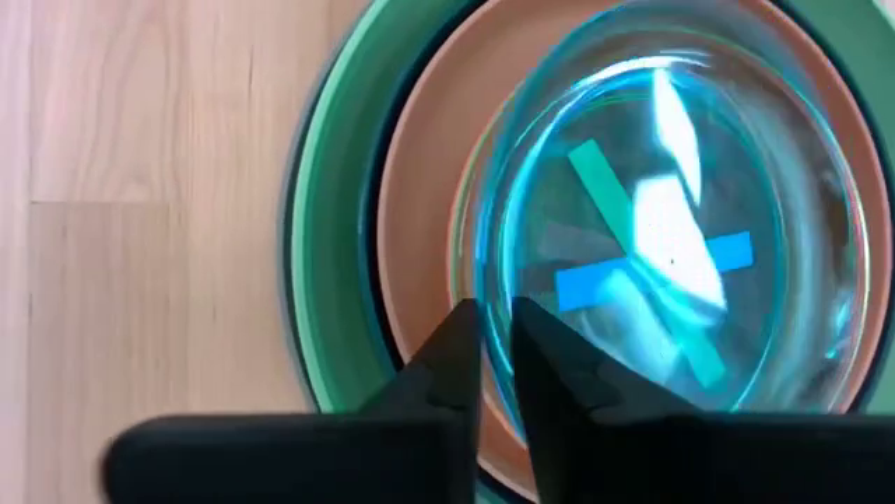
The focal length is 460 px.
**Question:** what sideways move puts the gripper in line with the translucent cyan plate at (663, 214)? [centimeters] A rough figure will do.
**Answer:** I'd say 6 centimeters right.

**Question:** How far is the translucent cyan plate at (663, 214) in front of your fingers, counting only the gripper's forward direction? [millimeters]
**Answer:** The translucent cyan plate at (663, 214) is 53 millimeters ahead.

